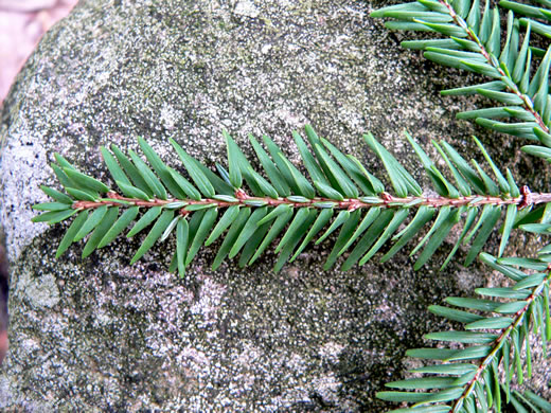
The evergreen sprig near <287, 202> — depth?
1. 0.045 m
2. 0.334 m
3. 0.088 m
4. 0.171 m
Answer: 4.
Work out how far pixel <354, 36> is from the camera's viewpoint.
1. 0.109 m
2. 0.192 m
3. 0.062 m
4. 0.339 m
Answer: 2.
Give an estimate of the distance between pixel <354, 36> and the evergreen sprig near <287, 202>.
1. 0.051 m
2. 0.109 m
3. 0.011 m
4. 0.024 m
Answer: 1.
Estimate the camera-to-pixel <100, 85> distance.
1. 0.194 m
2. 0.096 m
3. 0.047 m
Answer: 1.
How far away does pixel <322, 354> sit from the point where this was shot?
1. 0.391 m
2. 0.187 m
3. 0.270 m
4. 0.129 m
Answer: 2.
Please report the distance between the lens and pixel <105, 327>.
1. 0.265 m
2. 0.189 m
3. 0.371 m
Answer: 2.
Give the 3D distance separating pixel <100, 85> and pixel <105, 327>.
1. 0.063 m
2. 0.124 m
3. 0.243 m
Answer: 1.
